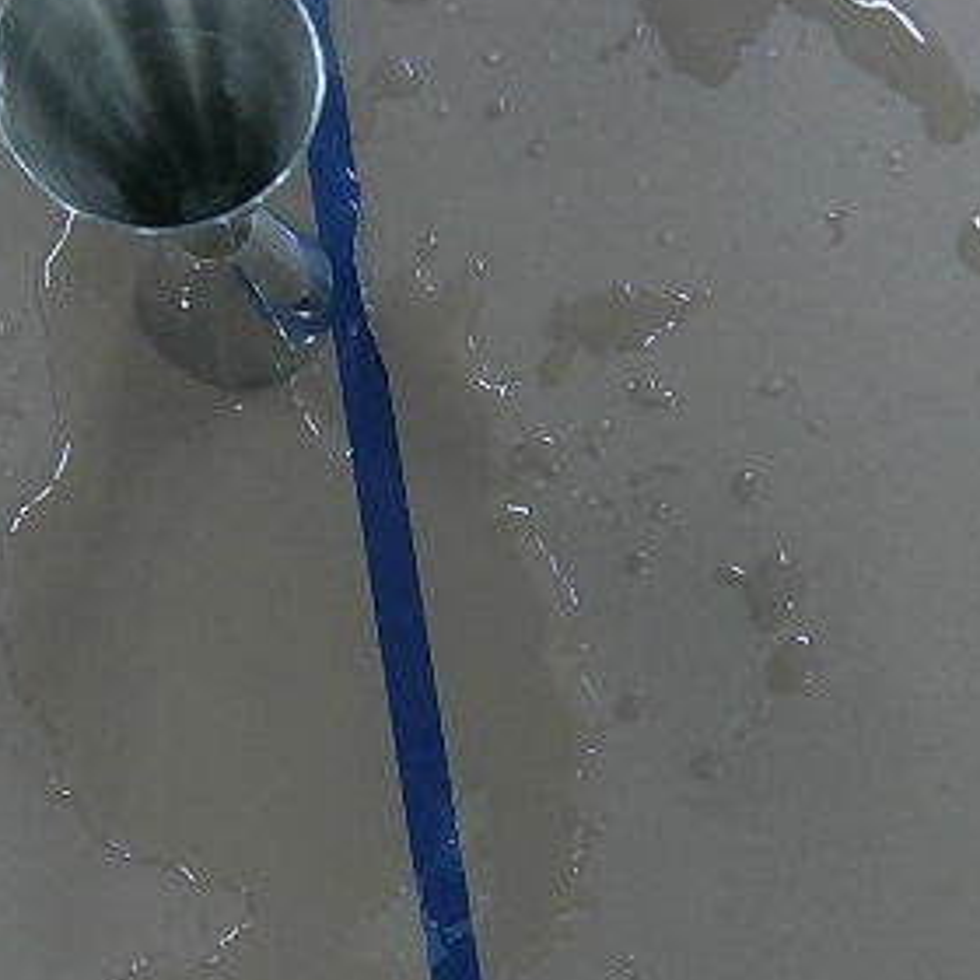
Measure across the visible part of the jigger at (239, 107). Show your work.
Real span ~ 4.5 cm
Edges: (91, 220), (320, 47)
Apparent span = sqrt((320 - 91)**2 + (220 - 47)**2) = 287 px
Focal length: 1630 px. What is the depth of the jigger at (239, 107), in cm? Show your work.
Distance from the camera = focal length * real span / apparent span = 1630 * 4.5 / 287 = 25.6 cm
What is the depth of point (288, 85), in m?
0.254
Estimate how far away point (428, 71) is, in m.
0.361
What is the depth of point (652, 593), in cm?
35.3
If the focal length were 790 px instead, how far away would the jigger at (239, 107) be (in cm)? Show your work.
Distance from the camera = focal length * real span / apparent span = 790 * 4.5 / 287 = 12.4 cm
